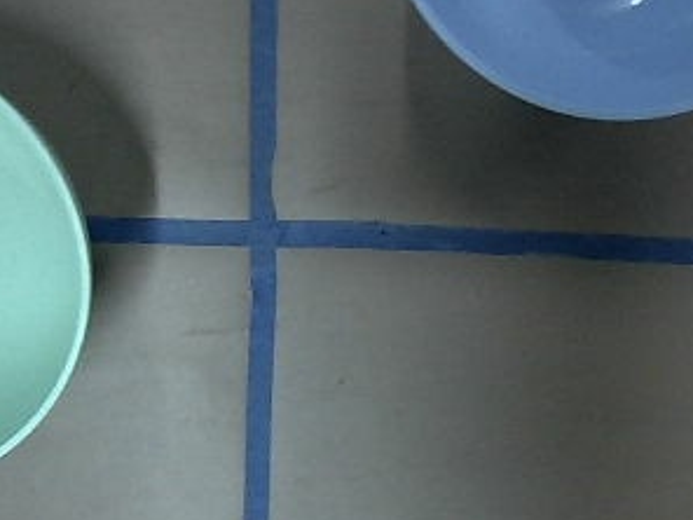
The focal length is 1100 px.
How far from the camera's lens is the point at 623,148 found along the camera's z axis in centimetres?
38.1

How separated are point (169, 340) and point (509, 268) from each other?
12.3cm

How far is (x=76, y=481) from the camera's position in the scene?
0.40 meters

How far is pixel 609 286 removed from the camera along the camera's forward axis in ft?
1.28

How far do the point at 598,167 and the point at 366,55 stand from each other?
0.09 meters

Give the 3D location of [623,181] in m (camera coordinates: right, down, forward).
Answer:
(0.097, -0.027, 0.383)

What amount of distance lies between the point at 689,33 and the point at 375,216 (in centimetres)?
11.9

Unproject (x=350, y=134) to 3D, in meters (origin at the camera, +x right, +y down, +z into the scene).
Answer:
(0.001, -0.042, 0.372)

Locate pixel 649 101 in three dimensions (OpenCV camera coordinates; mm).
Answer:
(93, -49, 340)

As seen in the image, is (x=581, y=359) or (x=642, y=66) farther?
(x=581, y=359)

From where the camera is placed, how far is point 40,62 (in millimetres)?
363

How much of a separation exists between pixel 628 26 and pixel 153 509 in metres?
0.24

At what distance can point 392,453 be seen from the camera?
397 mm

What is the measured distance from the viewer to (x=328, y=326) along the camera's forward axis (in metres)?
0.39

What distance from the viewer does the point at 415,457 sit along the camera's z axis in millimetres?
398

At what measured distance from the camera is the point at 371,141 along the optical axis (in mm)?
373

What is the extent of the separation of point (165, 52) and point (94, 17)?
0.96 inches

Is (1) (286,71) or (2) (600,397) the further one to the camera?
(2) (600,397)

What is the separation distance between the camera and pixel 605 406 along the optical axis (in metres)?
0.40

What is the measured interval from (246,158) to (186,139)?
0.069ft
